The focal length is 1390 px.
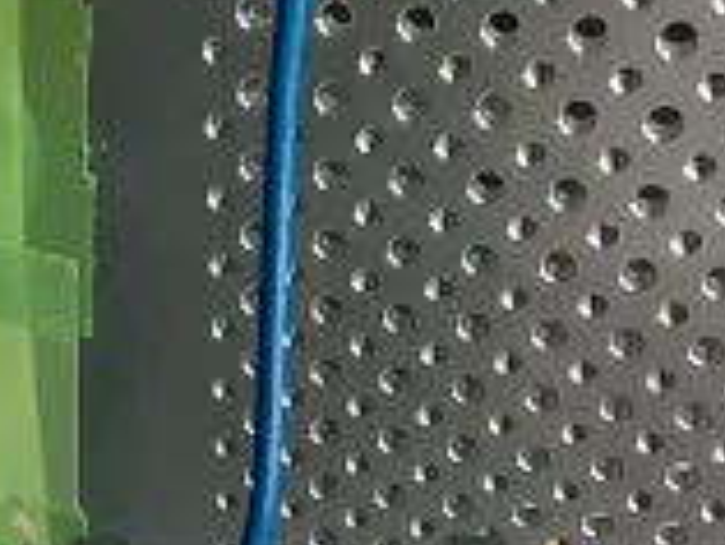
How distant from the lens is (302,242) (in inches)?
14.76

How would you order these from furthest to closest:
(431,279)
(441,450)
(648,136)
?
(441,450) → (431,279) → (648,136)

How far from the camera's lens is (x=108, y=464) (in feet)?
1.384

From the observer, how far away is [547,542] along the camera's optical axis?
0.406 meters

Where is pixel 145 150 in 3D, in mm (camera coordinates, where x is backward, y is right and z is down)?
(-371, -58, -32)

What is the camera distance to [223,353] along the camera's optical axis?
39.5cm

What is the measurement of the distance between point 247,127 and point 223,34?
24 mm

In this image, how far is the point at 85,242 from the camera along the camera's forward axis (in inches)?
15.22

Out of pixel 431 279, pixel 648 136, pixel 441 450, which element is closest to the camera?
pixel 648 136

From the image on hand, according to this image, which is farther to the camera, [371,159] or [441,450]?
[441,450]

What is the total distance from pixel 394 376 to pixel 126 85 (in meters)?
0.109

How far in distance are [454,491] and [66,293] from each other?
0.415ft

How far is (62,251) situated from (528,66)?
0.455ft

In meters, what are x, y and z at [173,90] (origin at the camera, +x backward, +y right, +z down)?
(-0.362, -0.049, -0.047)

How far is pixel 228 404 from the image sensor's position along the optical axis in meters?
0.403

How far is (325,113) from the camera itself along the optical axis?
0.357m

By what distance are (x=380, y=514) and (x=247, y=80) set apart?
13.6 cm

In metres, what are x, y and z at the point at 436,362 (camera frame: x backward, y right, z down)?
(-0.385, 0.020, 0.025)

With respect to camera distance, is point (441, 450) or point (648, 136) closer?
point (648, 136)

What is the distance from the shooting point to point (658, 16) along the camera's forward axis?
1.092ft

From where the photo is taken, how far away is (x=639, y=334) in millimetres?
372

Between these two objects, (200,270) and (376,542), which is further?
(376,542)

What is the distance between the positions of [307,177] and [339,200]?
0.010 metres
